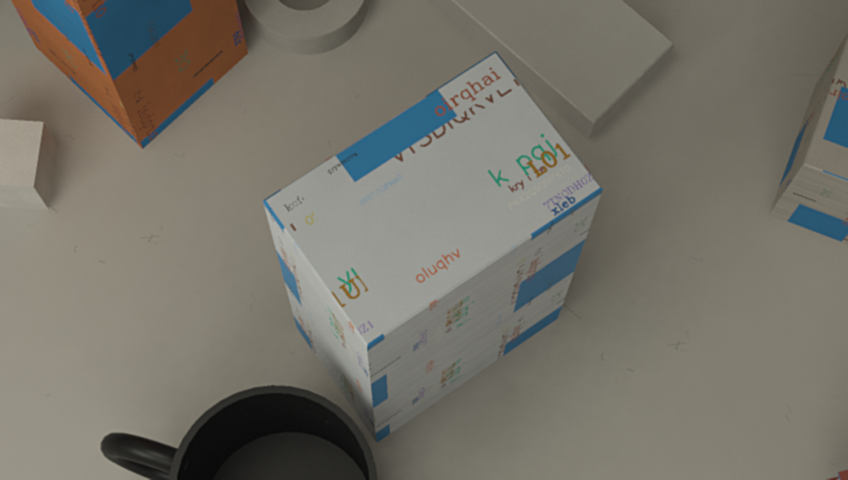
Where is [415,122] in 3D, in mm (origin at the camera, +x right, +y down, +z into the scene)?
(-3, -41, 542)

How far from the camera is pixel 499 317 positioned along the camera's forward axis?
2.016 feet

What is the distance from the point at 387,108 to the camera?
73.1 cm

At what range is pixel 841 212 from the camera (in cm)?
68.2

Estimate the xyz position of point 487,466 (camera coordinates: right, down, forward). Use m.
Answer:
(0.028, 0.098, 0.679)

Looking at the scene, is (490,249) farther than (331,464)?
No

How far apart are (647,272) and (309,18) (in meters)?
0.194

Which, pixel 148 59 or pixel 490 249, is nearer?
pixel 490 249

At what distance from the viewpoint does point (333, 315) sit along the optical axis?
21.56 inches

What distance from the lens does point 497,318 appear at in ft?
2.013

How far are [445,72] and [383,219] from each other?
219mm

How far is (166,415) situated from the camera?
0.685 metres

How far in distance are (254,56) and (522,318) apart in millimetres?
193

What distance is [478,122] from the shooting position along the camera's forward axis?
0.542 meters

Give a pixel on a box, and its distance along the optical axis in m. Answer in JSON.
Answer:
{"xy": [433, 243], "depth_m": 0.529}

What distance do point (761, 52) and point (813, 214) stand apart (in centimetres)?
9.1

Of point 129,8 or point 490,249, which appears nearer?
point 490,249

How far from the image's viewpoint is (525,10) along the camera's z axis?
0.723 meters
